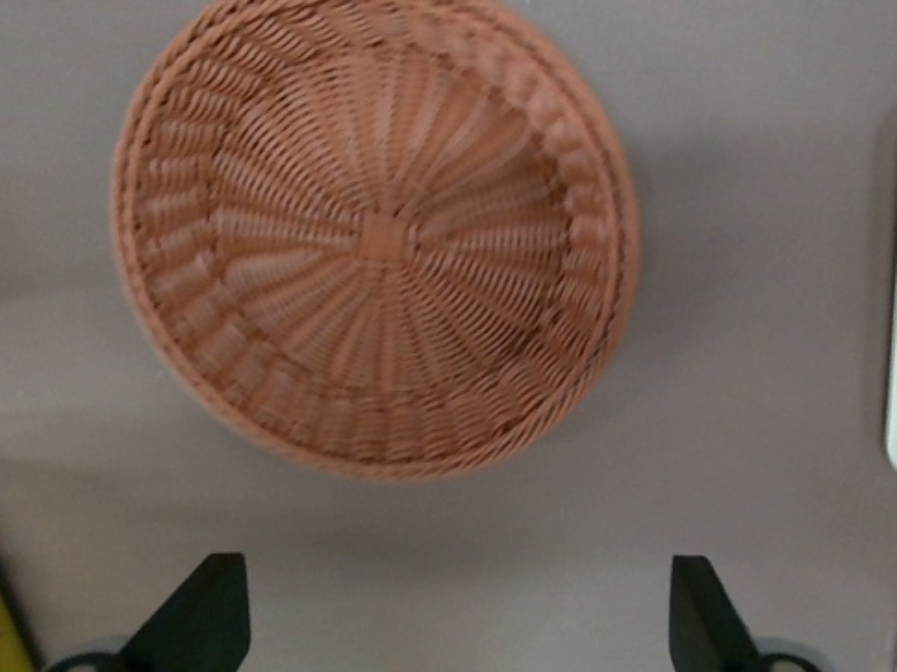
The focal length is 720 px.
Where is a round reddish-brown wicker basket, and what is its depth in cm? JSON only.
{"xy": [375, 206], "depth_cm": 42.8}
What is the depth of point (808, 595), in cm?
55.0
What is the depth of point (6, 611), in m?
0.550
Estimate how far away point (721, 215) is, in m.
0.442
